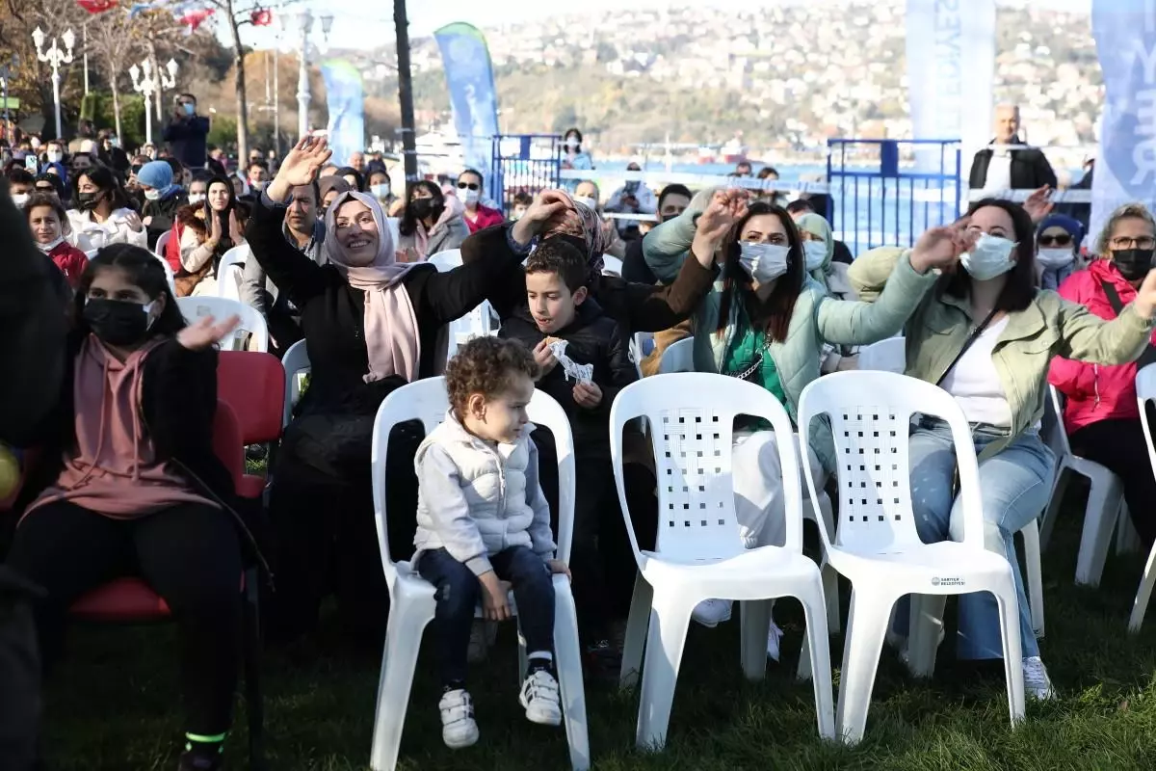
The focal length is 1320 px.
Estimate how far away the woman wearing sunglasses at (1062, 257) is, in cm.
693.0
